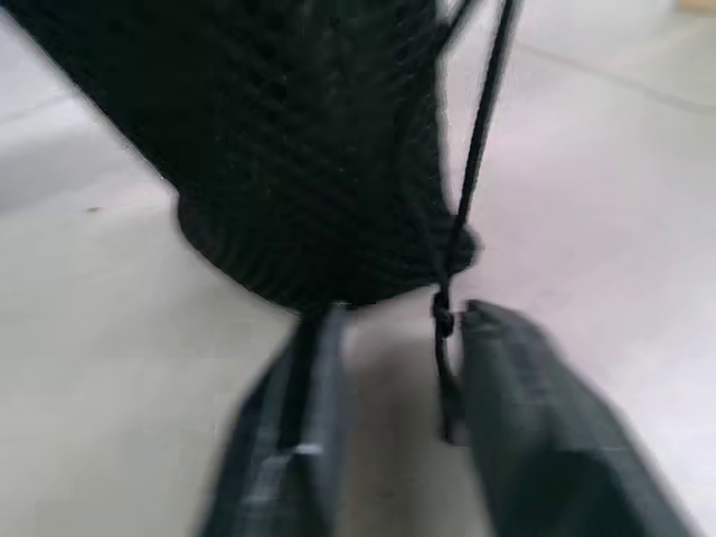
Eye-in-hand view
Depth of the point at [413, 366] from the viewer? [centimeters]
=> That's 10 centimeters.
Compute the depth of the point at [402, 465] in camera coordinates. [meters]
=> Roughly 0.08 meters.
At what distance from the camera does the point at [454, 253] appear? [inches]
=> It's roughly 4 inches from the lens.
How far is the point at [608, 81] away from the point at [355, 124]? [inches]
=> approx 6 inches
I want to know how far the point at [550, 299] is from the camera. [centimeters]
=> Around 11 centimeters.
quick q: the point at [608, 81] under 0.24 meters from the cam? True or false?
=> True.
